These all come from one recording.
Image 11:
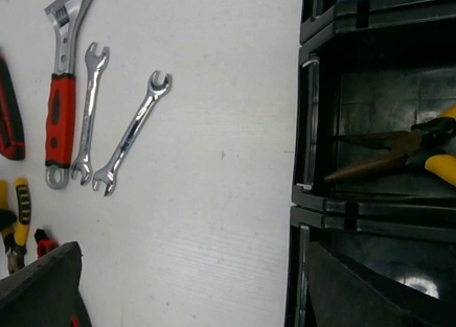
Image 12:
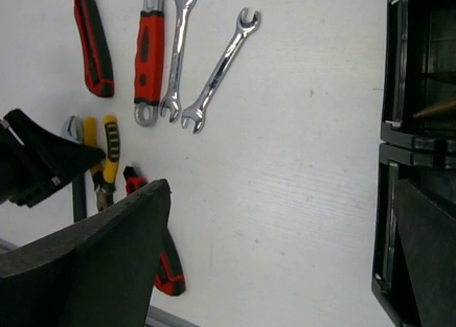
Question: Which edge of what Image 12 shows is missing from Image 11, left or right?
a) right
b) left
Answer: b)

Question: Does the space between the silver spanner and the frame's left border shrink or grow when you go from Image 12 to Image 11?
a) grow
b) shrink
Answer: b)

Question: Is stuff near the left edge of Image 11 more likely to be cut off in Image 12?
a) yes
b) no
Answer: b)

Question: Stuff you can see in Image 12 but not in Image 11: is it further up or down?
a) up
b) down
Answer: b)

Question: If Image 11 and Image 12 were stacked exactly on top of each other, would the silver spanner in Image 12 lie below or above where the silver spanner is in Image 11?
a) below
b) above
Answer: b)

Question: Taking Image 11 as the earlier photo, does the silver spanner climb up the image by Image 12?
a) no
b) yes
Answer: b)

